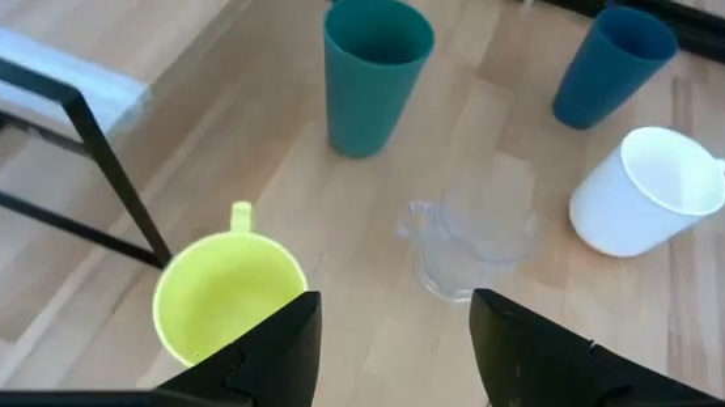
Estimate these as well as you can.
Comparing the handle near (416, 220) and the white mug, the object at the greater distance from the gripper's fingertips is the white mug.
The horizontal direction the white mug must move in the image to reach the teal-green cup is left.
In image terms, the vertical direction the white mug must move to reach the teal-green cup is up.
